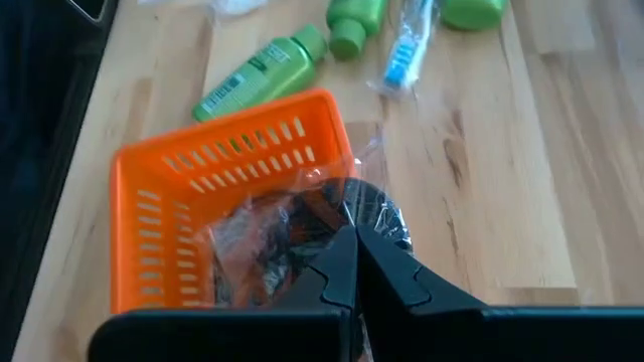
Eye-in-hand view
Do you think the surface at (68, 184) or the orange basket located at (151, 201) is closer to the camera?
The orange basket located at (151, 201)
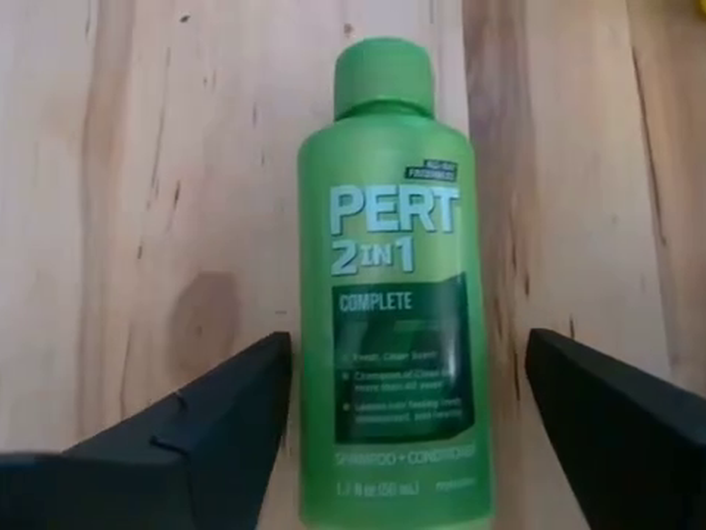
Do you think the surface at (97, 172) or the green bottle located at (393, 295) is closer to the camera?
The green bottle located at (393, 295)
